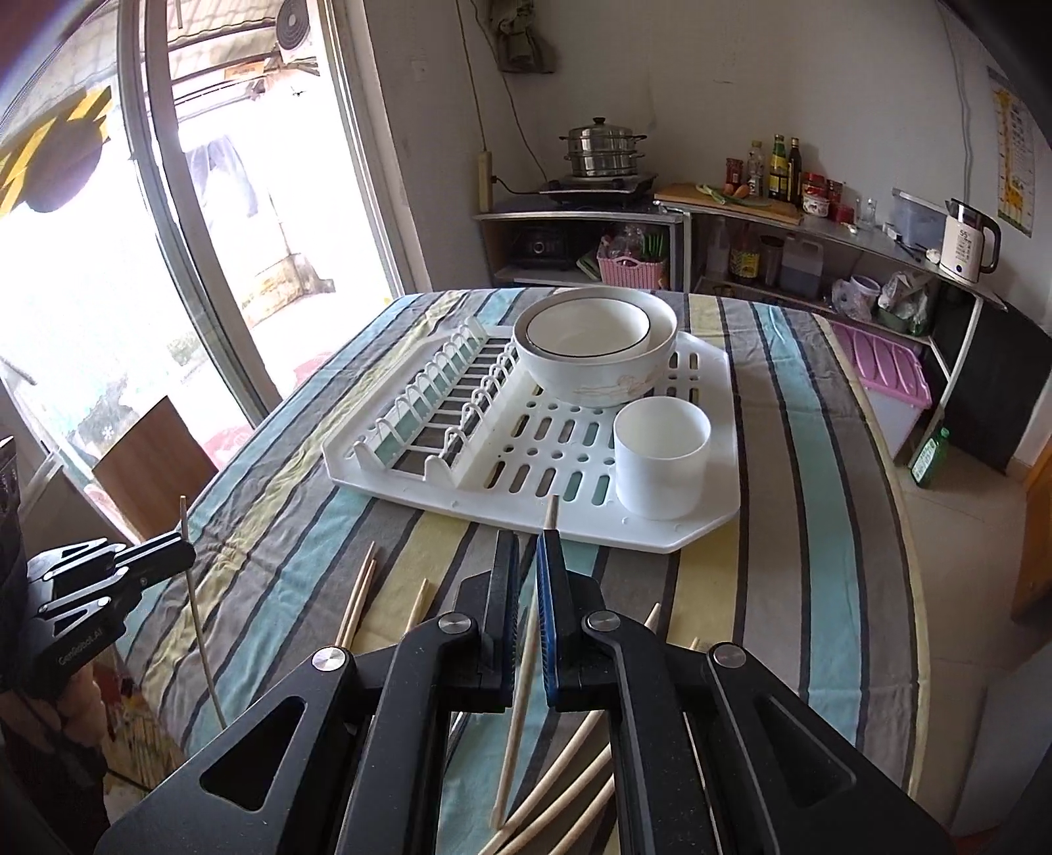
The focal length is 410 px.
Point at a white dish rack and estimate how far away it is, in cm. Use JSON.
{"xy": [458, 431], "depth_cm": 34.6}
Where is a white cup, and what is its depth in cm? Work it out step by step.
Position in the image: (659, 435)
Endpoints: (662, 396), (662, 519)
Span in the image = 519 - 396 = 123 px
Physical span ≈ 8.8 cm
Distance from the camera = focal length * physical span / span in the image = 410 * 8.8 / 123 = 29.3 cm
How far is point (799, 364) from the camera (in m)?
0.395
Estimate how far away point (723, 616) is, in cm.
22.4
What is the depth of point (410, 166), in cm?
100.4
